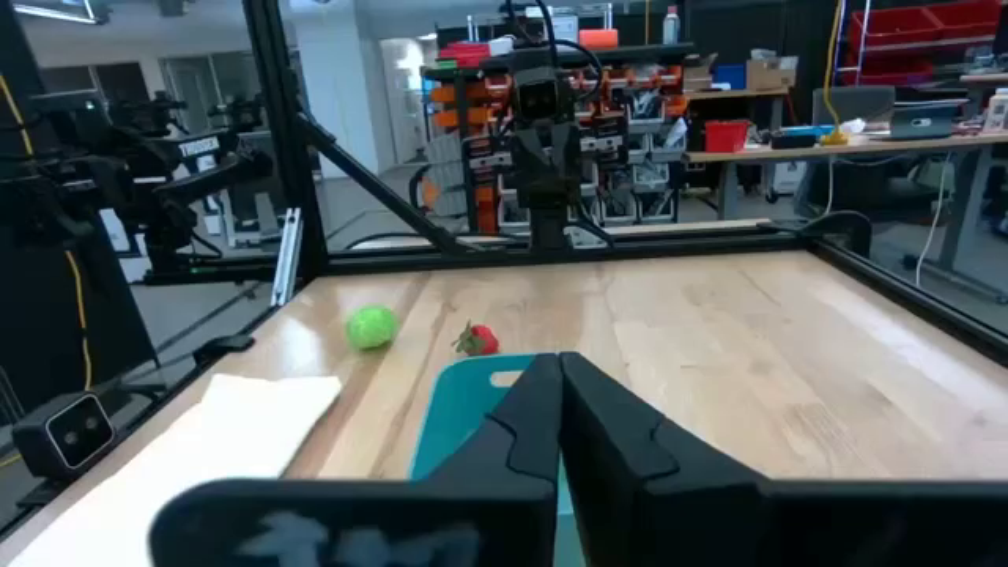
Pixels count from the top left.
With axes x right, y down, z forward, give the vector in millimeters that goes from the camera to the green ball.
[-137, 41, 527]
